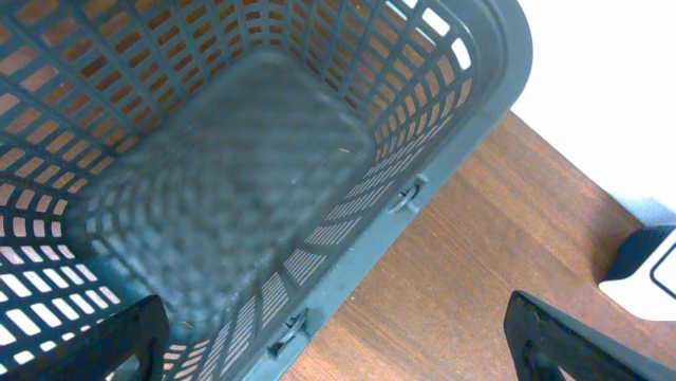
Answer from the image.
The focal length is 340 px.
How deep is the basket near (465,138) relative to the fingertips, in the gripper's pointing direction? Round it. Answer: 13 cm
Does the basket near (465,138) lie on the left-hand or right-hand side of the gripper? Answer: right
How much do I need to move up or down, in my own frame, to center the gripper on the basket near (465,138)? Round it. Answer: up 1 cm
